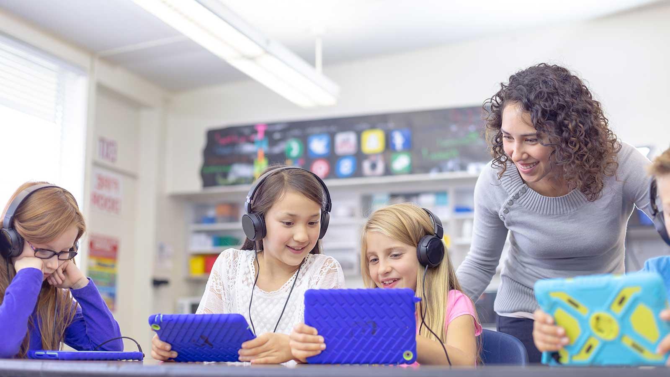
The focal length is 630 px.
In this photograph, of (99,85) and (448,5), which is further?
(99,85)

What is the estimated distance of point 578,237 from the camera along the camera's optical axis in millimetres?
1597

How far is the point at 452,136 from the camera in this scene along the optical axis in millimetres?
4551

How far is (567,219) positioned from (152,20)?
3164 millimetres

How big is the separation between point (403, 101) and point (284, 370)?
4061 millimetres

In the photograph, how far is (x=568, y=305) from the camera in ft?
3.28

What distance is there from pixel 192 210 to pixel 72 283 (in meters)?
3.76

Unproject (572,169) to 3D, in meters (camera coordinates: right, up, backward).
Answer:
(0.56, 0.05, -1.50)

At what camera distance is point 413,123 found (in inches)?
185

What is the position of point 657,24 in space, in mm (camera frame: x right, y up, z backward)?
(2107, 1068, -4125)

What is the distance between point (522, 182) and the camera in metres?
1.67

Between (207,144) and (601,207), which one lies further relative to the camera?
(207,144)

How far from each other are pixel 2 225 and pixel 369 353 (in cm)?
108

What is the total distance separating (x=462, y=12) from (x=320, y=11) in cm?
91

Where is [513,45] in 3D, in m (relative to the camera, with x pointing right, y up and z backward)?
(1.26, 1.02, -4.48)

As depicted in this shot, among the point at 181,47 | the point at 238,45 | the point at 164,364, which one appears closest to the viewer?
the point at 164,364

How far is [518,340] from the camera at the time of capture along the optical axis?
1446mm

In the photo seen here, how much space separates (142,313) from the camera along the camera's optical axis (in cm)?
498

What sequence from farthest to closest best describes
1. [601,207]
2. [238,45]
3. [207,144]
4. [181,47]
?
[207,144], [181,47], [238,45], [601,207]

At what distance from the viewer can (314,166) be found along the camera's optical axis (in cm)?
493

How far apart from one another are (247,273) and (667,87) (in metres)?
3.47

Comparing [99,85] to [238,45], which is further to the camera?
[99,85]

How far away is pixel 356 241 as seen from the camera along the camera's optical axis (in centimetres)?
470
